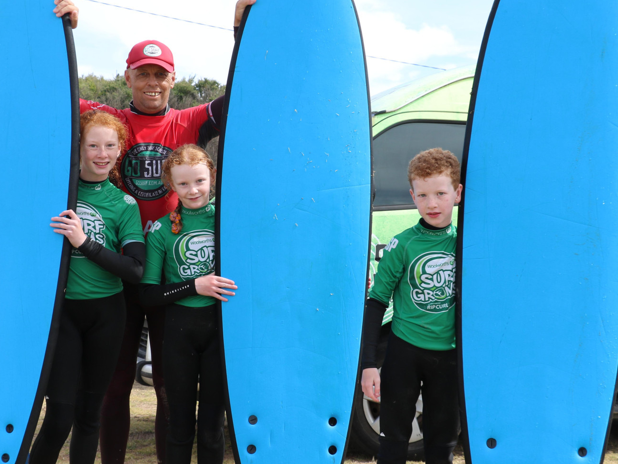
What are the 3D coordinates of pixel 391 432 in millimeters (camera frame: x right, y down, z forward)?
(290, 705, 2330)

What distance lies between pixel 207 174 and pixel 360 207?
0.64 metres

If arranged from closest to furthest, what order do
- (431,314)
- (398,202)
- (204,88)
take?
(431,314) < (398,202) < (204,88)

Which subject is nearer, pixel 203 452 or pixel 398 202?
pixel 203 452

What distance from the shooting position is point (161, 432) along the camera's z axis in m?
2.85

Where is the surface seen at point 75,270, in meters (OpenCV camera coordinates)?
(-0.90, 0.15, 2.52)

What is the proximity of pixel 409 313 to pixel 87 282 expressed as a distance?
48.3 inches

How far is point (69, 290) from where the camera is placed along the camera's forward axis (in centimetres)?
252

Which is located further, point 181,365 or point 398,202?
point 398,202

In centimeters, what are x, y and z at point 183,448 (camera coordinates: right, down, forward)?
(-49, 84, 254)

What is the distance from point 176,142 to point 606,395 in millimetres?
1988

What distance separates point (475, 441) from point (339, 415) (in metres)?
0.54

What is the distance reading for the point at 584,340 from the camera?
2493mm

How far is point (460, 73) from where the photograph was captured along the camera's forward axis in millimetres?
4127

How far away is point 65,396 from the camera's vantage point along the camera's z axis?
97.1 inches

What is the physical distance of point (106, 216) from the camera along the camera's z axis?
2.56 metres

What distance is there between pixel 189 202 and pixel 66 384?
834 millimetres

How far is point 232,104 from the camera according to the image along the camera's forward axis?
2774 millimetres

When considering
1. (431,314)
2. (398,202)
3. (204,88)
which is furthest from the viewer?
(204,88)

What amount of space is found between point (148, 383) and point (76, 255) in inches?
67.4

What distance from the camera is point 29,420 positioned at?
249 centimetres

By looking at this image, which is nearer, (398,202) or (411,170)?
(411,170)

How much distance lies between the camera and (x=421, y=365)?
7.85 ft
